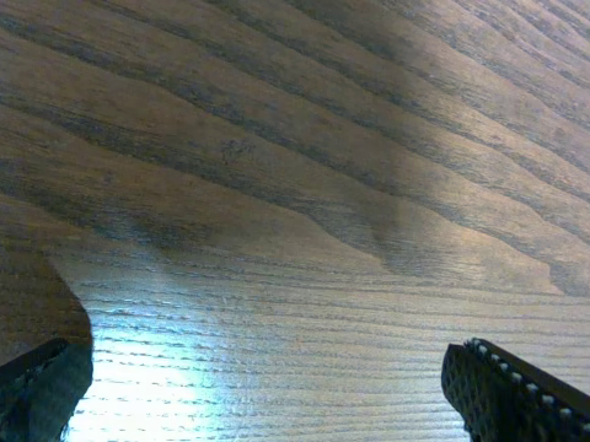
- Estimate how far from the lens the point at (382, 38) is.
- 4.4 inches.
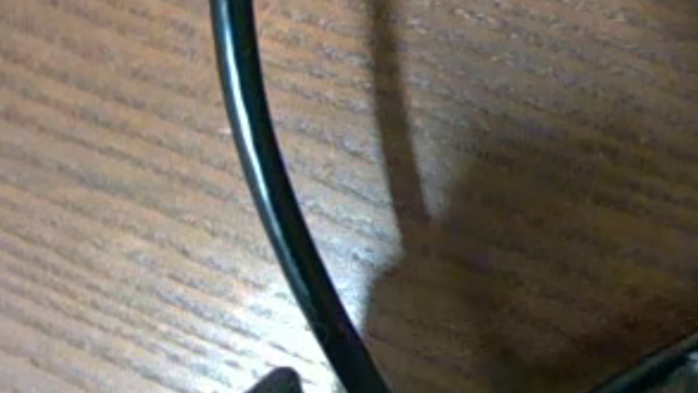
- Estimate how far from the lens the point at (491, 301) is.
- 4.4 inches.
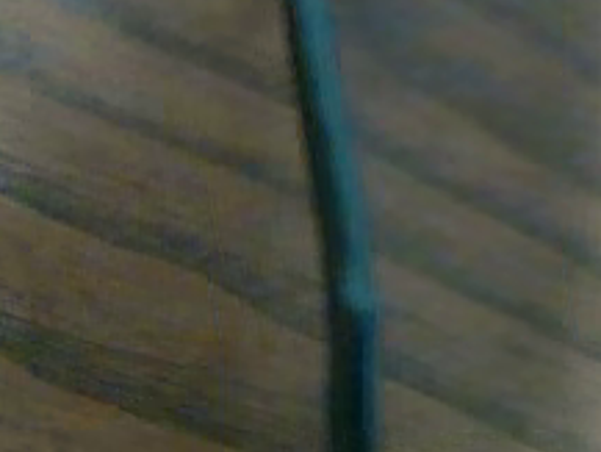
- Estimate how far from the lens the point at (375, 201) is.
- 4.3 inches.
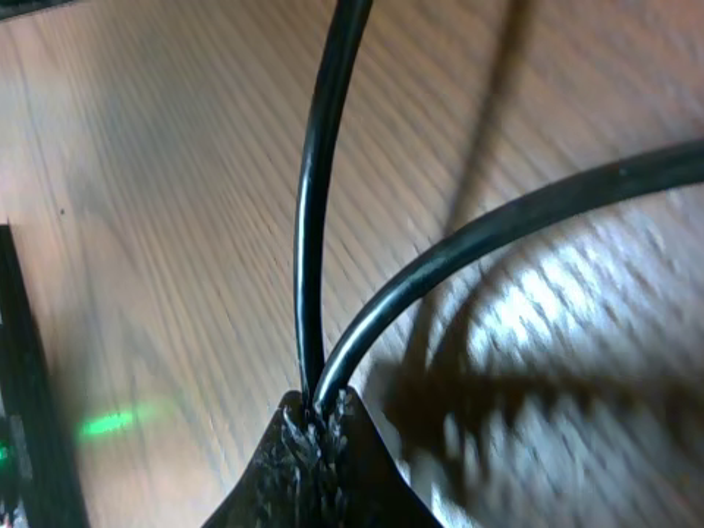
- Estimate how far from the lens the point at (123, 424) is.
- 8.5 inches.
